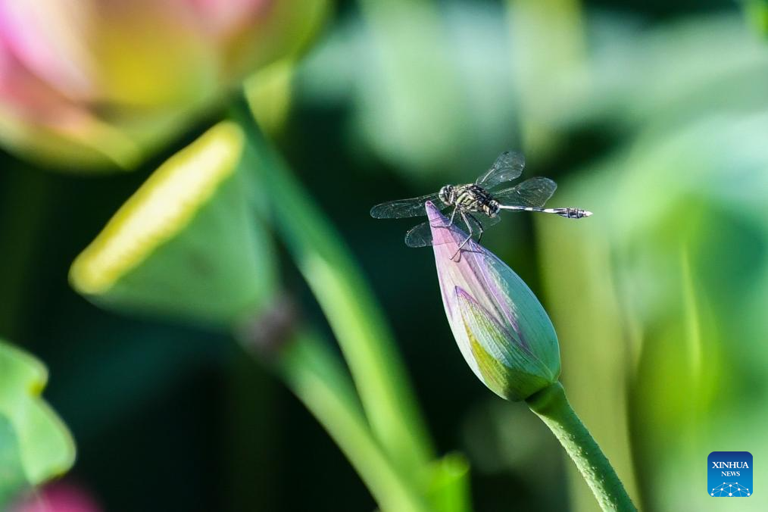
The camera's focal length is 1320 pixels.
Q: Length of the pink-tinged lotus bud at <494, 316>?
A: Probably 6.2 centimetres.
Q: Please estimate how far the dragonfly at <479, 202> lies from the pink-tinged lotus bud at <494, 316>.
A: approx 7.2 centimetres
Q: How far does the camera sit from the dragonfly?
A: Roughly 44.1 centimetres.
